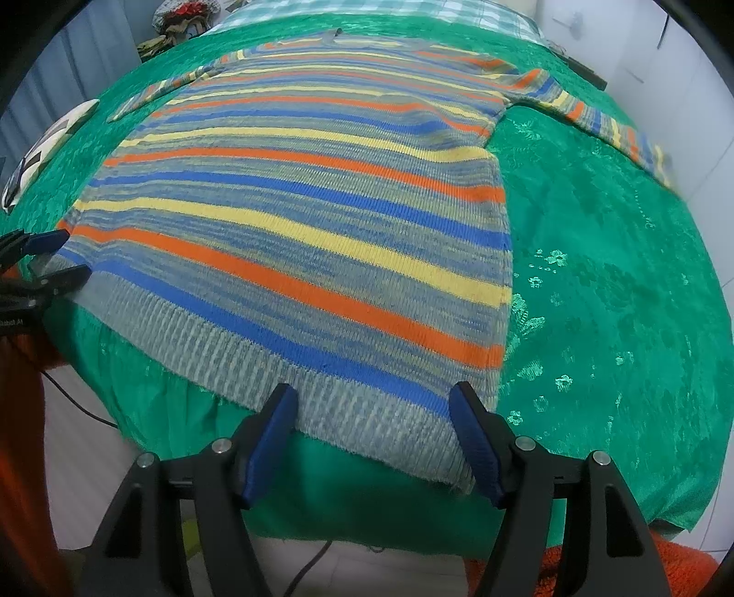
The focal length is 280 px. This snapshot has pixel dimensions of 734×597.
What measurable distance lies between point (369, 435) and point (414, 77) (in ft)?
1.018

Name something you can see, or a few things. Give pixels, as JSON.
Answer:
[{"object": "thin dark cable", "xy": [93, 415]}, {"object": "pale floor", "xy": [82, 459]}]

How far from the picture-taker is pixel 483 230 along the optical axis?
0.131 m

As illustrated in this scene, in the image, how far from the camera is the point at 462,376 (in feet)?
0.334

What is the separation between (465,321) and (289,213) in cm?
9.8

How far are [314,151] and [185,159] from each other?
10.3 cm

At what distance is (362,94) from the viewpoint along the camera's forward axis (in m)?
0.186

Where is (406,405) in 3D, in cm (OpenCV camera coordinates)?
(1.3, 3.3, 9.6)

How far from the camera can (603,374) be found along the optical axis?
0.101 metres

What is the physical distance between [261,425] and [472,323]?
8.9 cm

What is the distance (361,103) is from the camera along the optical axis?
0.178m

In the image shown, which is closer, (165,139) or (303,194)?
(303,194)

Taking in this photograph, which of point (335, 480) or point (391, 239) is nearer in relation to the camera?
point (335, 480)

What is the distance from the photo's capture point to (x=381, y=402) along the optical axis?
97mm

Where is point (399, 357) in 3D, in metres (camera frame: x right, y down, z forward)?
(0.011, 0.017, 0.102)

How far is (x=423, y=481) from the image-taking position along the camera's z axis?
0.090 meters

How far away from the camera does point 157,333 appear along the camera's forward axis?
0.105 m

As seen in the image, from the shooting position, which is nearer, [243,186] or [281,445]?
[281,445]
